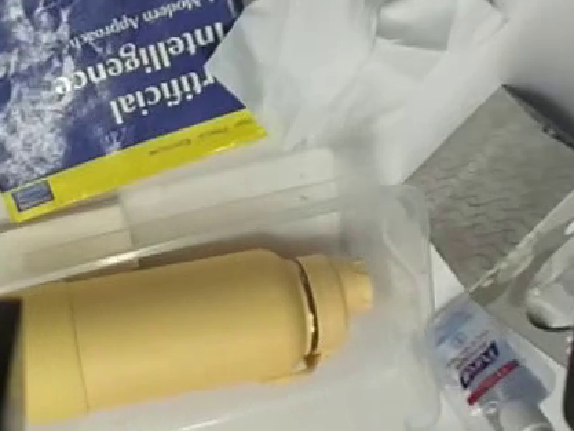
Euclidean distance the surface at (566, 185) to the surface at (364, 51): 15.1 centimeters
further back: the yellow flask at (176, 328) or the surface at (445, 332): the surface at (445, 332)
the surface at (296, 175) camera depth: 73.4 centimeters
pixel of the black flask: not in view
